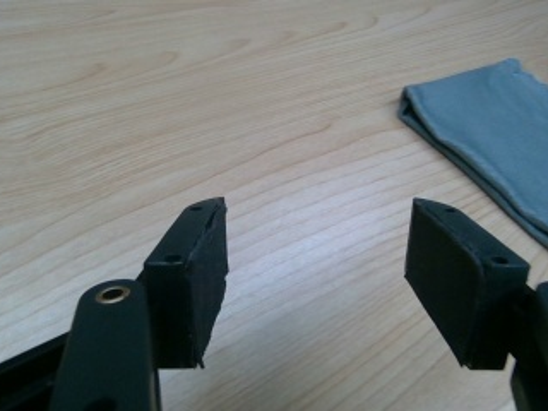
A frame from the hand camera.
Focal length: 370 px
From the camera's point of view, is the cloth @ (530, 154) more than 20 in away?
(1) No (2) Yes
1
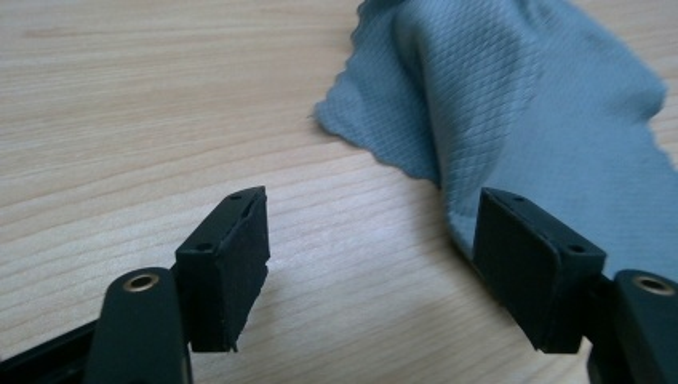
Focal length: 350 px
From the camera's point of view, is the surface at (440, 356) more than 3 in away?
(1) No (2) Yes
2
